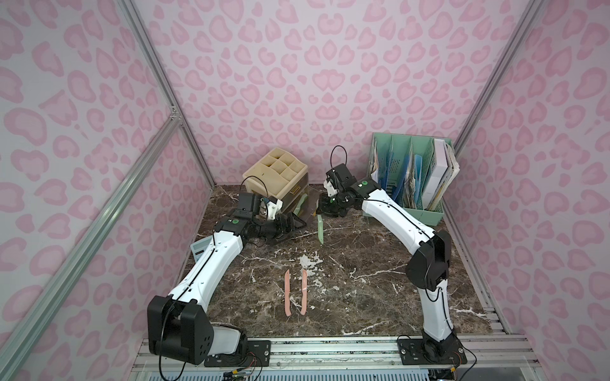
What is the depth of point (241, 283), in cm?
90.1
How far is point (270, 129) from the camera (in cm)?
104.4
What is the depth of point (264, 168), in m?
0.907
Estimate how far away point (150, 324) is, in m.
0.416
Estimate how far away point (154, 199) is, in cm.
86.3
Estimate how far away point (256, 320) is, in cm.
81.9
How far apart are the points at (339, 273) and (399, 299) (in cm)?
23.1
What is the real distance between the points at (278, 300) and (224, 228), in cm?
42.4
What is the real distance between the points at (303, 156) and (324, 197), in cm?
43.2
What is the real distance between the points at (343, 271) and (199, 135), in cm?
85.4
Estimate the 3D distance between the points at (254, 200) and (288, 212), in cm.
11.4
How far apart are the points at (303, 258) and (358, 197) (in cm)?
44.9
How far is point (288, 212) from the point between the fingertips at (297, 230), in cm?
9.8
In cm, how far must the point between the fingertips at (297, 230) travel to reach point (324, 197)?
14.2
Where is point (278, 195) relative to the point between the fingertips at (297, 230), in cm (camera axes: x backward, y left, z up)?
-5.2, 7.3, 11.7
